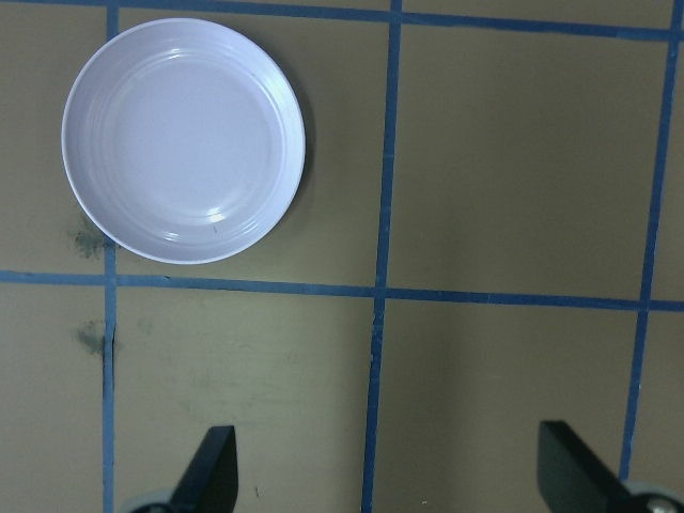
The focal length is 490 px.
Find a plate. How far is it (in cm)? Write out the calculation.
Location: (184, 127)
Edge pixels: (61, 141), (304, 141)
Size in the image = 304 - 61 = 243 px
Actual size ~ 19.7 cm
Distance from the camera = focal length * actual size / size in the image = 490 * 19.7 / 243 = 39.7 cm
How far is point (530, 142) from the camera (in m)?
0.430
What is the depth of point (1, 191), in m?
0.428
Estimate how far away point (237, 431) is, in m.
0.450
